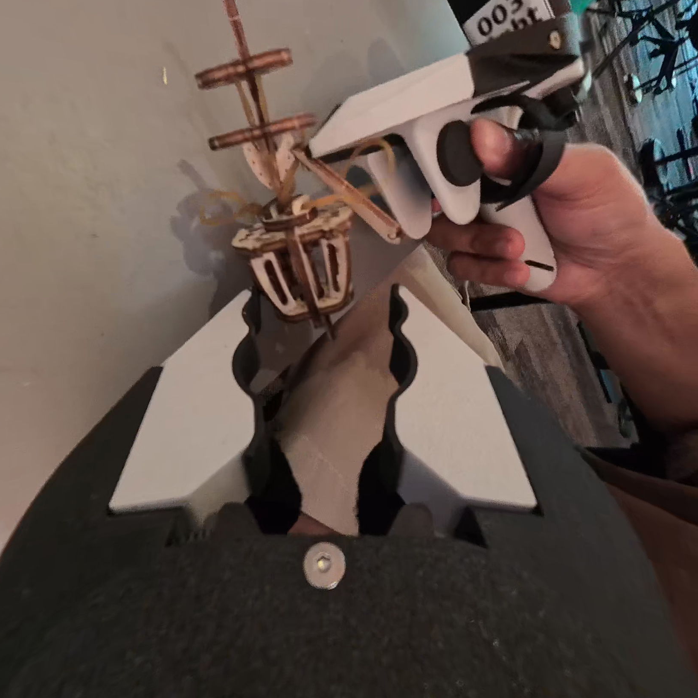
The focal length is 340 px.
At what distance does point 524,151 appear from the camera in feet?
0.46

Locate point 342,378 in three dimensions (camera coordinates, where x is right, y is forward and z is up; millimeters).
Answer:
(-5, 196, -16)

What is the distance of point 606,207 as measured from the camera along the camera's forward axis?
0.17 m

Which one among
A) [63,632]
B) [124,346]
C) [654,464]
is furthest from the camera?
[654,464]

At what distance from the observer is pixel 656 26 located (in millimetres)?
2687

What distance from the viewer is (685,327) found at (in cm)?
23.1

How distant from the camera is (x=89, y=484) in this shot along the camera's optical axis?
63mm

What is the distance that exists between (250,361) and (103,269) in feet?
0.25

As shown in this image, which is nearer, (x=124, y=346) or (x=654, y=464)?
(x=124, y=346)

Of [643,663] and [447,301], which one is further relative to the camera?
[447,301]

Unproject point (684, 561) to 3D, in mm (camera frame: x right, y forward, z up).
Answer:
(200, 230, -126)

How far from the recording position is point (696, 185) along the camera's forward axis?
288.0 centimetres

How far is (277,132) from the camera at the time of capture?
10.3cm

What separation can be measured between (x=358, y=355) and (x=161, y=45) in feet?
0.57

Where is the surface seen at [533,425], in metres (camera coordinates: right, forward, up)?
(0.041, 0.080, -0.016)

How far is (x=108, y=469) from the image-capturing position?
0.215 ft

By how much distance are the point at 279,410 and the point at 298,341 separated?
0.04 meters

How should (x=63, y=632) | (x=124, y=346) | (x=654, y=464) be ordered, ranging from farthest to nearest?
(x=654, y=464), (x=124, y=346), (x=63, y=632)

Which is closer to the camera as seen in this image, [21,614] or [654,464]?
[21,614]

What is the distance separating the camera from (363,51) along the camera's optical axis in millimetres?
205

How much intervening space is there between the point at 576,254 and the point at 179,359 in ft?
0.69

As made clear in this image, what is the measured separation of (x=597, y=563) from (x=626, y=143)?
360.7 cm

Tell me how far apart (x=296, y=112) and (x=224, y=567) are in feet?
0.67
